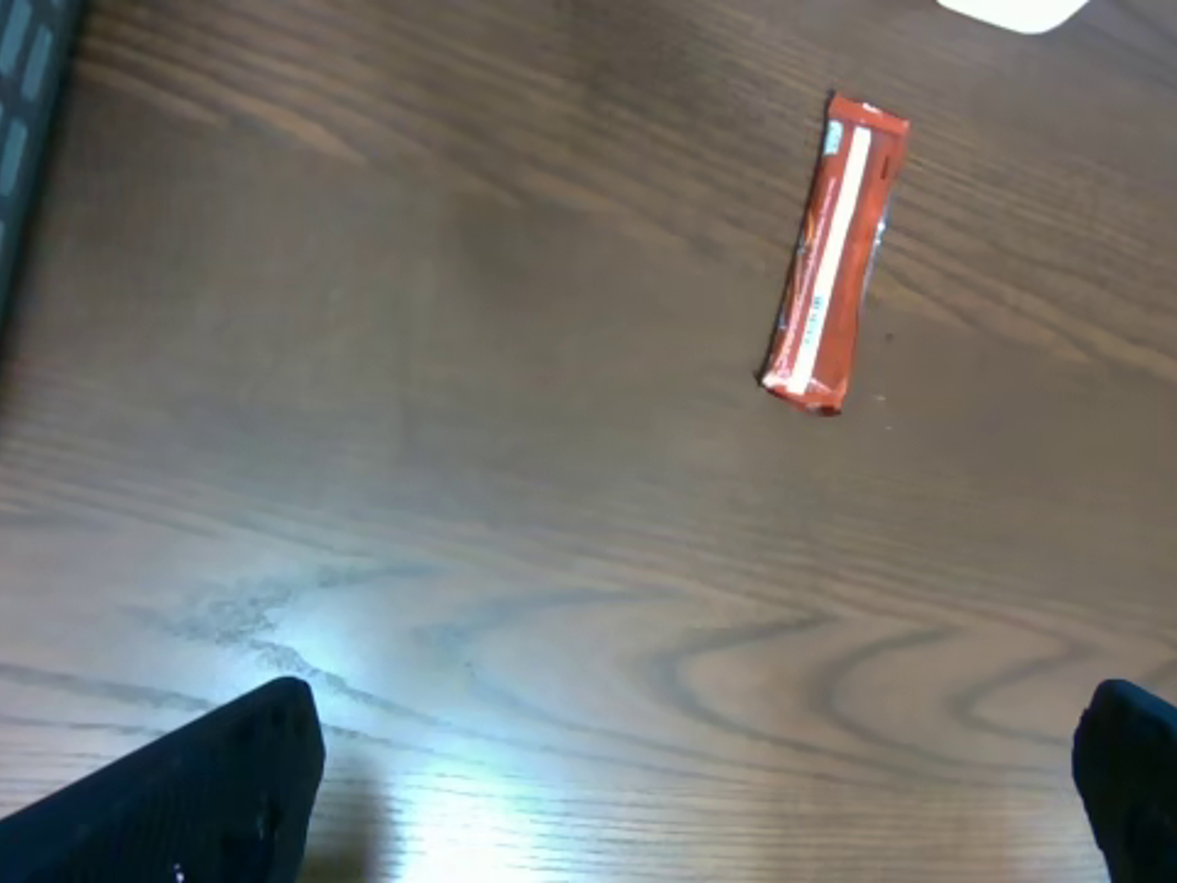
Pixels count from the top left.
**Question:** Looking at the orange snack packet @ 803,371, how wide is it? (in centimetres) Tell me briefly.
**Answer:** From the image, the width of the orange snack packet @ 803,371 is estimated at 4.5cm.

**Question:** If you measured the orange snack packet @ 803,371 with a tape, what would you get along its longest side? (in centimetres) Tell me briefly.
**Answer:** The estimate for the length of the orange snack packet @ 803,371 is 17.7cm.

